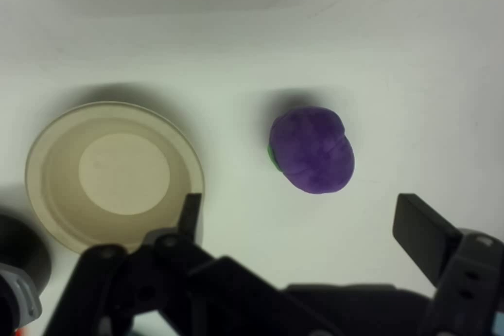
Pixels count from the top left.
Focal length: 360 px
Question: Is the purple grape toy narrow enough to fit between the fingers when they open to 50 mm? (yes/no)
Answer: No.

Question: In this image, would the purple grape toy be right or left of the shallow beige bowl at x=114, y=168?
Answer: Right.

